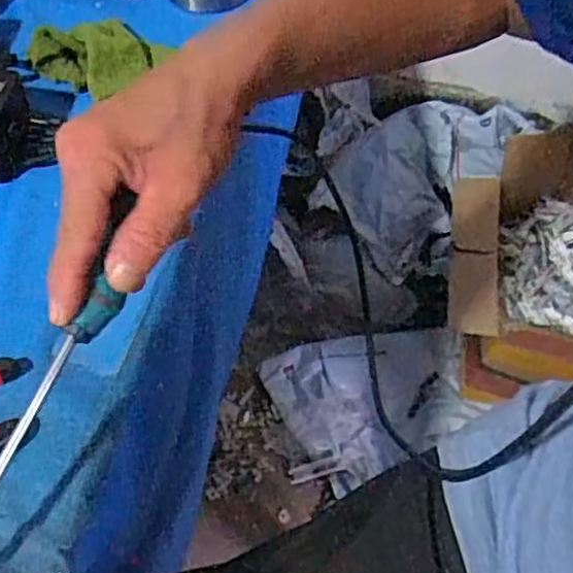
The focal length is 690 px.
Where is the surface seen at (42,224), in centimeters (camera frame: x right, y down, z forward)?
(-15.9, -4.0, 42.9)

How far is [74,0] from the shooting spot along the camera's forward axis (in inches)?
22.41

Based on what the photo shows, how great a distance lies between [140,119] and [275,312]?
778mm

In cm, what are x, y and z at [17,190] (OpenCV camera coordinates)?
(-18.2, -6.5, 44.1)

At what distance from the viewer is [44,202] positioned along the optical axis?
0.439 m

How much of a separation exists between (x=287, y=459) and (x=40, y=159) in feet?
2.166

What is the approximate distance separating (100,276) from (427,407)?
826mm

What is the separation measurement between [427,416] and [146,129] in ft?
2.743

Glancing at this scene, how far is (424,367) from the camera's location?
3.562ft

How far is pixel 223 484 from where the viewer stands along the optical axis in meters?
0.981

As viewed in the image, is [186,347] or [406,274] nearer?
[186,347]

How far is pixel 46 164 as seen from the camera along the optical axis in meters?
0.455

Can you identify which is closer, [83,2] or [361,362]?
[83,2]

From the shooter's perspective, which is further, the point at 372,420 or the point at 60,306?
the point at 372,420

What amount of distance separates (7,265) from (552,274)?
0.823 metres

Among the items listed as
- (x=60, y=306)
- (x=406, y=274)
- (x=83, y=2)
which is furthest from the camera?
(x=406, y=274)

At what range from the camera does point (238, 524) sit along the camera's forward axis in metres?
0.963

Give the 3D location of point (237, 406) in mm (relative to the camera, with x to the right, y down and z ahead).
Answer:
(-78, 177, 1048)

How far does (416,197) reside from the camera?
1092 mm

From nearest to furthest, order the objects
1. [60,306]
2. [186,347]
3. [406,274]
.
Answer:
[60,306], [186,347], [406,274]

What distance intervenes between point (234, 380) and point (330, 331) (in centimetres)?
16.7

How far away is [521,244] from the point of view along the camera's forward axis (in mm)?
1057

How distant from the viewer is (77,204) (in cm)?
29.1
